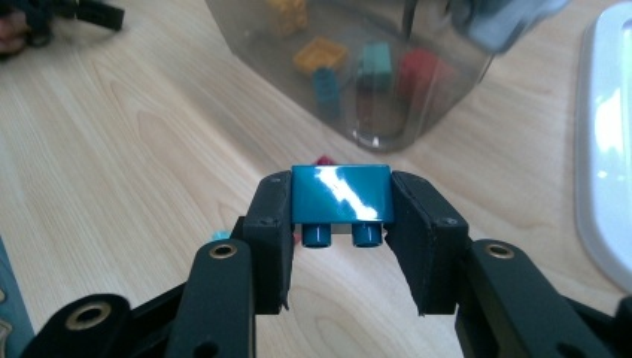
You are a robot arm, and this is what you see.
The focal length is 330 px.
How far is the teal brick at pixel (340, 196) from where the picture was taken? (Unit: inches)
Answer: 4.0 inches
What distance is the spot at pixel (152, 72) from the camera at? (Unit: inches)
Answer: 11.9 inches
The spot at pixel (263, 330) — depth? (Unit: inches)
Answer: 6.8 inches
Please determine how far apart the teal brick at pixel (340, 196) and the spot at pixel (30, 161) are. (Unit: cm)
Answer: 29.1 centimetres
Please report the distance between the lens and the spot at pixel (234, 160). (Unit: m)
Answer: 0.236 metres
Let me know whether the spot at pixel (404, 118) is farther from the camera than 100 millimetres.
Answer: yes
